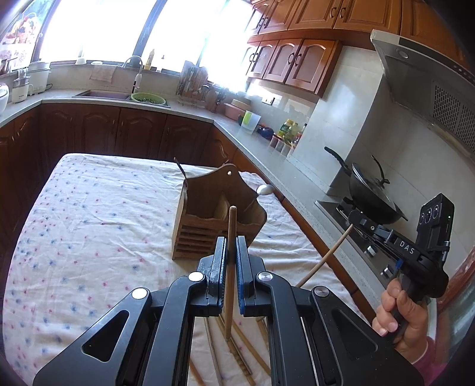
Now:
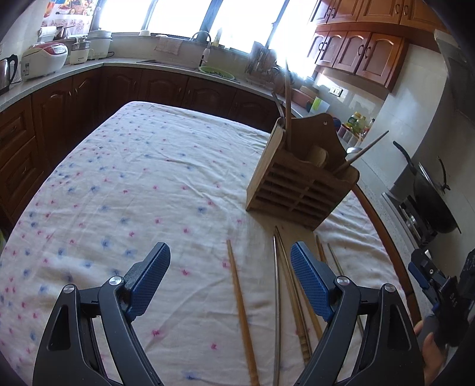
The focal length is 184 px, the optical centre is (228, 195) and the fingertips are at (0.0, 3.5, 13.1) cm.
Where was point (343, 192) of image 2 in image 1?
[254, 232]
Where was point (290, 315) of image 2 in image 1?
[221, 339]
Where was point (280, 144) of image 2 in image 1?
[183, 210]
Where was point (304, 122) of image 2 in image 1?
[207, 178]
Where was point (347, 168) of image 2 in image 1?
[255, 209]
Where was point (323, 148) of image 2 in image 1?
[227, 200]
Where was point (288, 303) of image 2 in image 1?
[217, 331]
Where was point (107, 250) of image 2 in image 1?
[76, 313]
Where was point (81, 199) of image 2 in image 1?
[45, 274]
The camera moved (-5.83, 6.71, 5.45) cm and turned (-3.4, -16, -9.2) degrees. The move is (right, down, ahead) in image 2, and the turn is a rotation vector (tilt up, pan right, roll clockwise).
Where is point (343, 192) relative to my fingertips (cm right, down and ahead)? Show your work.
In image 1: (254, 232)
Lens distortion: too large to triangulate
Depth ~ 25.0 cm
Right of the camera ~ 18.2 cm
Down from the camera ~ -0.4 cm
Offset = (right, down, depth) - fingertips = (18.2, -0.4, 25.0) - (0.0, 3.5, 13.1) = (18.2, -3.9, 11.9) cm
Between the fingers? no
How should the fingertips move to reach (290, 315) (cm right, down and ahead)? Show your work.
In image 1: (221, 339)
Lens distortion: too large to triangulate
Depth ~ 18.0 cm
Right of the camera ~ 7.6 cm
Down from the camera ~ 14.8 cm
Offset = (right, down, depth) - fingertips = (7.6, 14.8, 18.0) - (0.0, 3.5, 13.1) = (7.6, 11.3, 4.9) cm
Between the fingers? no
